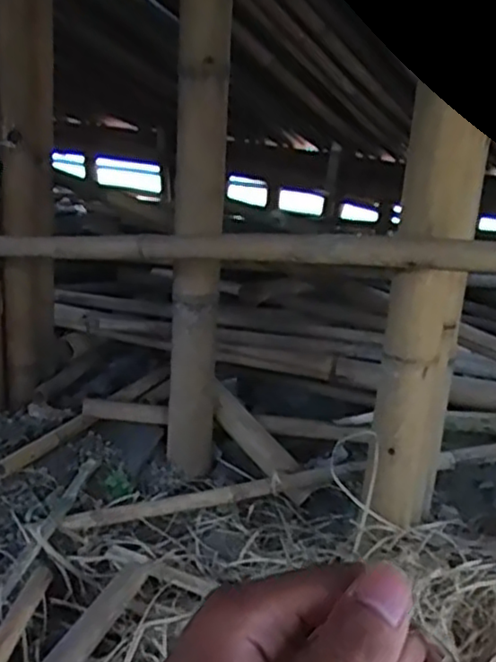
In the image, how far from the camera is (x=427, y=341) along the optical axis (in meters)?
1.014

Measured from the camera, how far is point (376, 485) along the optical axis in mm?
1068

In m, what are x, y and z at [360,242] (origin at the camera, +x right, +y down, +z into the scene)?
(0.159, -0.126, 0.954)

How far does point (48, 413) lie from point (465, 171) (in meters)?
1.040

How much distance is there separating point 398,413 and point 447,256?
267 mm

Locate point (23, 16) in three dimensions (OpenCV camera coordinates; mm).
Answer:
(-431, -605, 1245)

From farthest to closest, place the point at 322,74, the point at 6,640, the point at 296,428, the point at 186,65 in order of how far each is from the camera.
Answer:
1. the point at 322,74
2. the point at 296,428
3. the point at 186,65
4. the point at 6,640

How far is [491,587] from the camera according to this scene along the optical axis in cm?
92.6

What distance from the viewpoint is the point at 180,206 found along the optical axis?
4.056 ft

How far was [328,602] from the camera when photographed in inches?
8.26

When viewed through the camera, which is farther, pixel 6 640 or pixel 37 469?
pixel 37 469

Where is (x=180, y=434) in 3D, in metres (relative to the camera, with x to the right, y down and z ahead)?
(-0.148, 0.227, 1.456)

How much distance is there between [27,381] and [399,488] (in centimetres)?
91.6

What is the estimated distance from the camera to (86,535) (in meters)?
1.206

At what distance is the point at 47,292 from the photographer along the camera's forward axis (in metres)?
1.529

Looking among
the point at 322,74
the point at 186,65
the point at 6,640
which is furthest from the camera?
the point at 322,74

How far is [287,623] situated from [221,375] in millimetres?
1592

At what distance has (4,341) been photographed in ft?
4.970

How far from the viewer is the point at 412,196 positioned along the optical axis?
939mm

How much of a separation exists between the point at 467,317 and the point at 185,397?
1.005m

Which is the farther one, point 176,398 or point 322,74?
point 322,74

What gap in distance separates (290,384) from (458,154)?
3.112 feet

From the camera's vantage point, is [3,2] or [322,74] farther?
[322,74]
